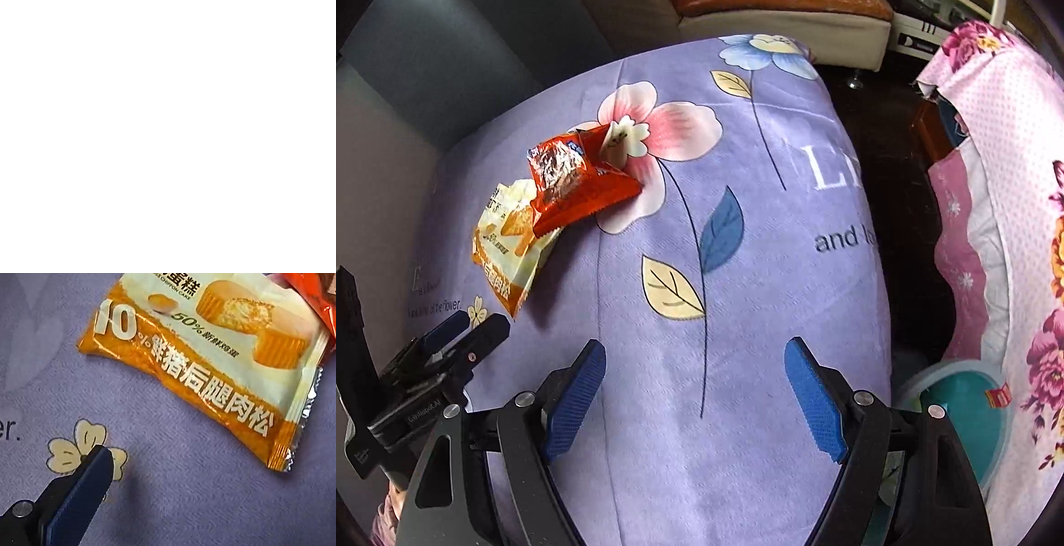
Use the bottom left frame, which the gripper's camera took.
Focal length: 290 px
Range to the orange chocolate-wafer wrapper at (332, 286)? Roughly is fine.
140 millimetres
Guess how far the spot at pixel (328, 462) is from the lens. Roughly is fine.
149 millimetres
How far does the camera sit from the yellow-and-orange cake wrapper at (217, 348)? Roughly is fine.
138 millimetres
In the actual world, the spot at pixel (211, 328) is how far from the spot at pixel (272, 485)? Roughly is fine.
88 millimetres
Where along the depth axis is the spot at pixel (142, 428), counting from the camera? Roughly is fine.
148 millimetres
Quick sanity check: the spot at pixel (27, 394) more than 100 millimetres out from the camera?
yes
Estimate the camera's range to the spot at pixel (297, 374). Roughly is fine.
138 millimetres
